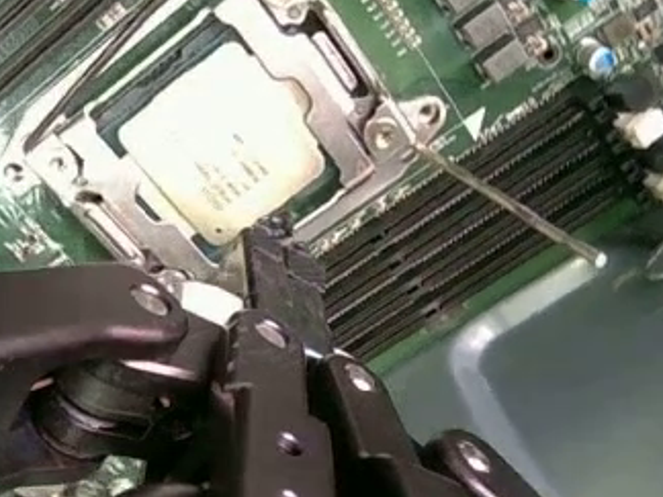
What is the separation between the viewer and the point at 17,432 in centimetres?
10.2

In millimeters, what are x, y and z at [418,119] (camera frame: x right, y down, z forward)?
(22, -33, 220)

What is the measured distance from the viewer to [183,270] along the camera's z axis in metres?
0.22

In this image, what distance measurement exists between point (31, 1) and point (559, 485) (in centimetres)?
16.9

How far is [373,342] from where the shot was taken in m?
0.25

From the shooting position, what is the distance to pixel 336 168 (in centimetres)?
21.7

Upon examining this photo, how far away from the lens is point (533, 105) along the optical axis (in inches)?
8.85

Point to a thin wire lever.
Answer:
(508, 203)

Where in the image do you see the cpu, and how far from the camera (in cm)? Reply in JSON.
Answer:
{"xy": [222, 142], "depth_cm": 20.5}

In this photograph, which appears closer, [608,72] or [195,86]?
[195,86]

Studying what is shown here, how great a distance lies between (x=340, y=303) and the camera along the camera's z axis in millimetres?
239

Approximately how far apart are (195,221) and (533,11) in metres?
0.10

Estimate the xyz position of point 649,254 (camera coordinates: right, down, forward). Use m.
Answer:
(0.087, 0.002, 0.239)

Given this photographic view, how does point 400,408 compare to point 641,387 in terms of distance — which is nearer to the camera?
point 641,387

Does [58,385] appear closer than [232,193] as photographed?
Yes

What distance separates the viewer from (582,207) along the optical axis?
0.779 ft

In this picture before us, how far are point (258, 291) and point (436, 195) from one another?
9.4cm

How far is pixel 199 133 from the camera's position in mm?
203

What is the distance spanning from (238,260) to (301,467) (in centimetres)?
7.2
